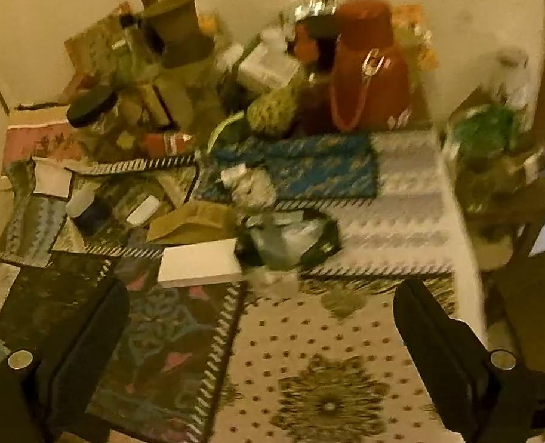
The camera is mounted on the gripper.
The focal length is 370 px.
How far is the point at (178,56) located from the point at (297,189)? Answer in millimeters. 252mm
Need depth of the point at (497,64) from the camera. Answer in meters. 0.604m
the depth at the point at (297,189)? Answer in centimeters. 46.9cm
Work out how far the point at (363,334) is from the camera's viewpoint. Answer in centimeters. 33.0cm
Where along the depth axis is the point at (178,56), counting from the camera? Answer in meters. 0.469m
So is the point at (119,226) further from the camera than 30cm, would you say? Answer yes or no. Yes
